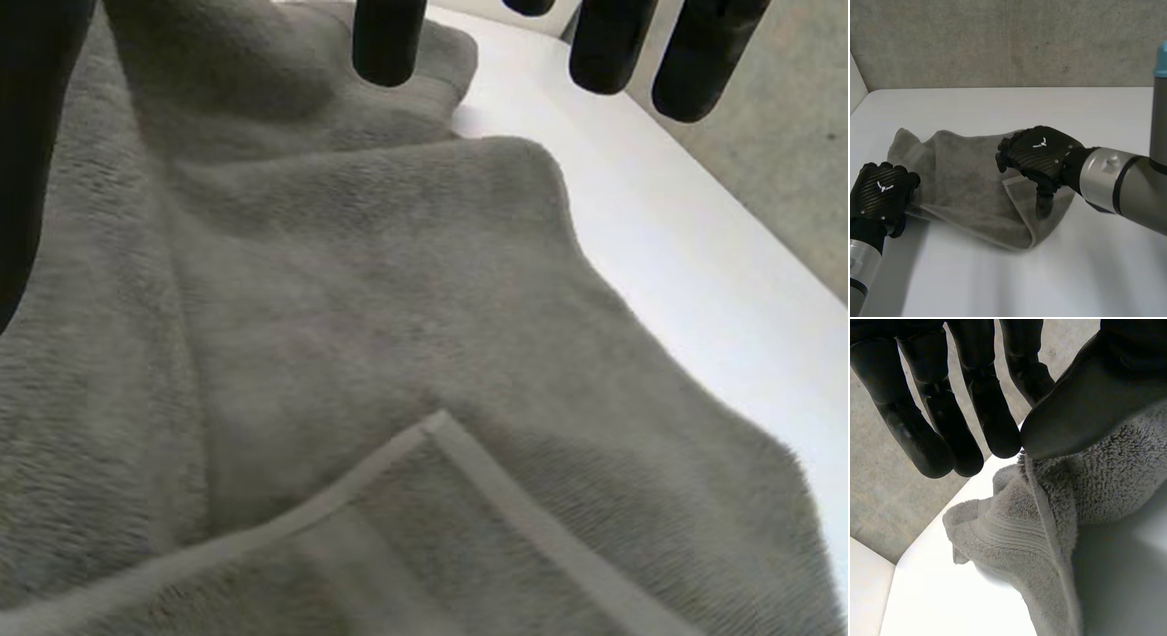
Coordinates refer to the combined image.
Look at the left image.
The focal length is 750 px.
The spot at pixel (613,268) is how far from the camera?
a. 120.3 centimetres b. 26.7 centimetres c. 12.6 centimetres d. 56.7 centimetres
d. 56.7 centimetres
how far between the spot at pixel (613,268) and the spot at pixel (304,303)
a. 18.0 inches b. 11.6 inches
b. 11.6 inches
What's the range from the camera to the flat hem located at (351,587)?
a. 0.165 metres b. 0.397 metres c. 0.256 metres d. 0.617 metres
c. 0.256 metres
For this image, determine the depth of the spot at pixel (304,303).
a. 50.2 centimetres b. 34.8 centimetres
b. 34.8 centimetres
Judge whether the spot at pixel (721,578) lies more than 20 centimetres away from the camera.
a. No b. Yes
b. Yes
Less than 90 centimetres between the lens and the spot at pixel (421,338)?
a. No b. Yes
b. Yes
